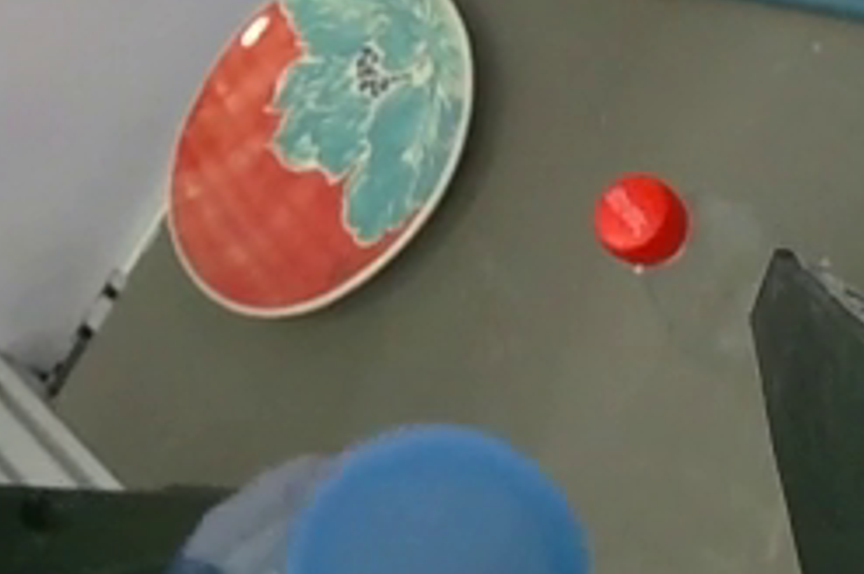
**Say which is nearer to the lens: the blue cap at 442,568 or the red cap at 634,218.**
blue cap

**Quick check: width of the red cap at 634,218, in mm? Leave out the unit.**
31

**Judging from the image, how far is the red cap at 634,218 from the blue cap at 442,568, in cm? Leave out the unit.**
33.6

